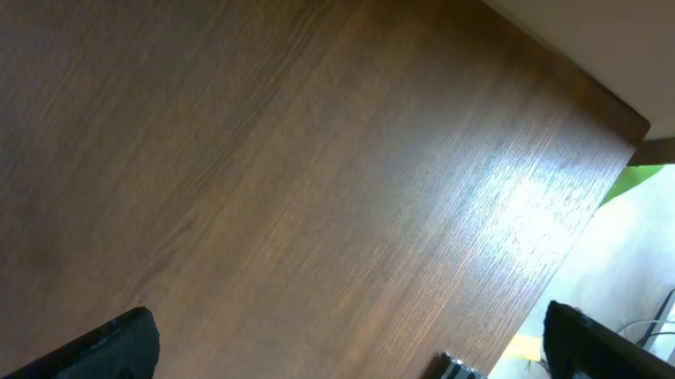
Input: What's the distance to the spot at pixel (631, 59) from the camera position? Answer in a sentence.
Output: The camera sees the spot at pixel (631, 59) at a depth of 38.0 cm.
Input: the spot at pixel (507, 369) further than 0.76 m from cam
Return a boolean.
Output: true
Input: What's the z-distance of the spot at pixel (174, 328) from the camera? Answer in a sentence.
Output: The depth of the spot at pixel (174, 328) is 40.7 cm.
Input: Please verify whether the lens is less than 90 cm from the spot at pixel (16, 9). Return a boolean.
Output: true
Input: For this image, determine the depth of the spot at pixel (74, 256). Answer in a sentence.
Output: The spot at pixel (74, 256) has a depth from the camera of 39.5 cm.
